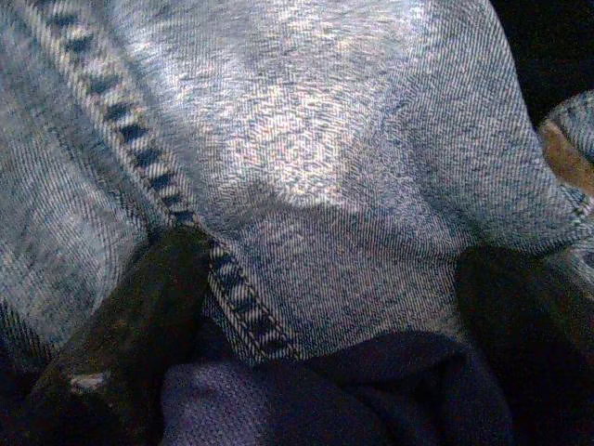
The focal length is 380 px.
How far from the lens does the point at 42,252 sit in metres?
0.084

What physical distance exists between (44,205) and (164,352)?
1.78 inches

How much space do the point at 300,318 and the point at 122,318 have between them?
1.85 inches

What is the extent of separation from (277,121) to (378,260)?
1.74 inches

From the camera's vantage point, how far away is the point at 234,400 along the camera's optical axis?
0.061 metres

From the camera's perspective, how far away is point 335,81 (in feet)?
0.306

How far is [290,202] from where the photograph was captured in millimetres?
93

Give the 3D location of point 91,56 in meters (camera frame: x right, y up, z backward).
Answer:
(-0.049, 0.039, -0.089)

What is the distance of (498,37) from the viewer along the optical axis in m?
0.089

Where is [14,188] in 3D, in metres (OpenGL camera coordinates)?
(-0.062, 0.007, -0.081)

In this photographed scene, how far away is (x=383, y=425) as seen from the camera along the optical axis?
2.67 inches

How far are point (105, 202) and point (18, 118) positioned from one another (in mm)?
24

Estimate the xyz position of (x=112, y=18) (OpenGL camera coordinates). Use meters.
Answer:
(-0.043, 0.046, -0.086)

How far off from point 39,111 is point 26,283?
3.9 cm

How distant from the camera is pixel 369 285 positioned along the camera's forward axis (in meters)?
0.100

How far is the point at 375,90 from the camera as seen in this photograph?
0.313ft

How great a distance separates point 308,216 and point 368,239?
0.017m

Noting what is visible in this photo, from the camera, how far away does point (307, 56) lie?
91mm
